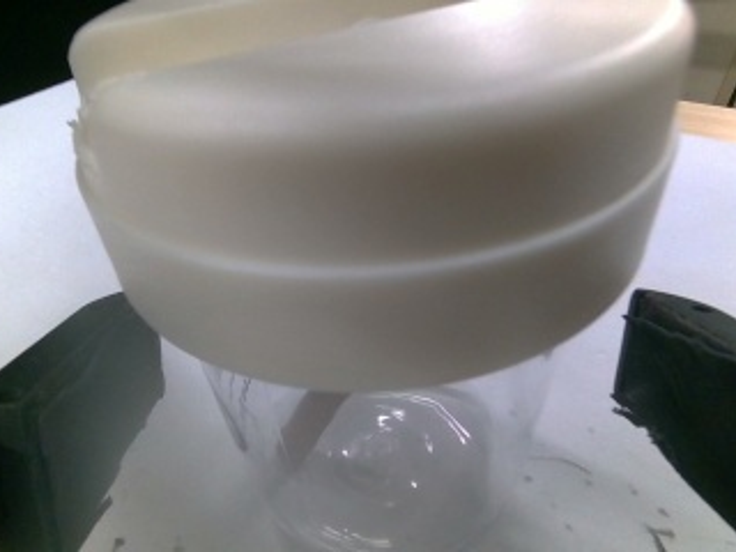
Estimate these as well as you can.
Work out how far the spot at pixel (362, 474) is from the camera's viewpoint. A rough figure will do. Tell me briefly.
14 centimetres.
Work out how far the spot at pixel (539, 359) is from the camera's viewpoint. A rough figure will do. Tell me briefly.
16 centimetres.
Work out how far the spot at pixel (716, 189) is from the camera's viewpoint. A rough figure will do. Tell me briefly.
23 centimetres.
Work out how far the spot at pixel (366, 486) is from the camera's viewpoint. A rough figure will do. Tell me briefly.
13 centimetres.
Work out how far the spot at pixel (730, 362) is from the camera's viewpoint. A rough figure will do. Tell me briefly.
7 centimetres.
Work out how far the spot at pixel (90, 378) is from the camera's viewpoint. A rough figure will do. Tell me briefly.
7 centimetres.
